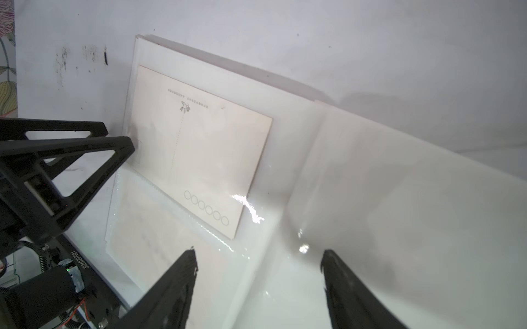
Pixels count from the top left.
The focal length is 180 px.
Please tell me the depth of the cream card at (205, 147) as seen from the camera.
Options: 0.54 m | 0.15 m | 0.35 m | 0.23 m
Answer:
0.15 m
How wide should I open the fingers to get around the cream card at (205, 147)?
Options: 0.10 m | 0.21 m
Answer:
0.10 m
